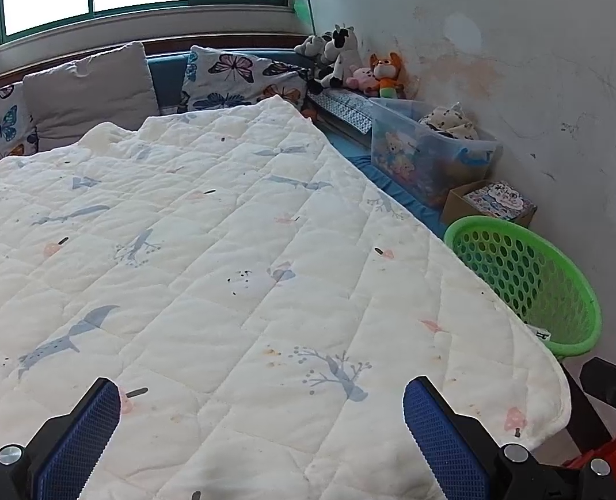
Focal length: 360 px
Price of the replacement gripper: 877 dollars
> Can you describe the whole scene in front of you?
I am looking over a bed covered by a pale quilt with a diamond stitch pattern and small printed designs, with cushions near the window at the far end. Along the worn wall on the right are stuffed toys, a clear plastic bin, a small cardboard box and a green basket. My two gripper fingers show at the bottom of the view.
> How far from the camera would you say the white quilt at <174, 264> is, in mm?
300 mm
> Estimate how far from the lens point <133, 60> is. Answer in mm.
1290 mm
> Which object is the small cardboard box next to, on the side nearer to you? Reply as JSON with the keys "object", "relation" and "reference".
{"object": "small cardboard box", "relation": "next to", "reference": "green plastic basket"}
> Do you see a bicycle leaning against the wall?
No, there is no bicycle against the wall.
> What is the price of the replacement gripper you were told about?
The replacement gripper costs 877 dollars.
